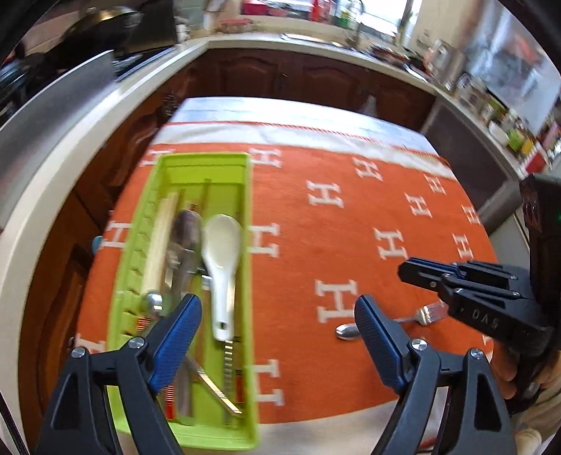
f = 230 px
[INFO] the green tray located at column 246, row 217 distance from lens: 21.0 cm
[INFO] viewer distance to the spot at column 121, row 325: 14.3 cm
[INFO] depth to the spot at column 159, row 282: 20.0 cm
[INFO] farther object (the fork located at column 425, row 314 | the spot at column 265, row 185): The spot at column 265, row 185
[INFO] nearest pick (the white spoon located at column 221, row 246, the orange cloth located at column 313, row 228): The white spoon
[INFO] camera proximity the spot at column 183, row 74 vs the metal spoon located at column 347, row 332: The metal spoon located at column 347, row 332
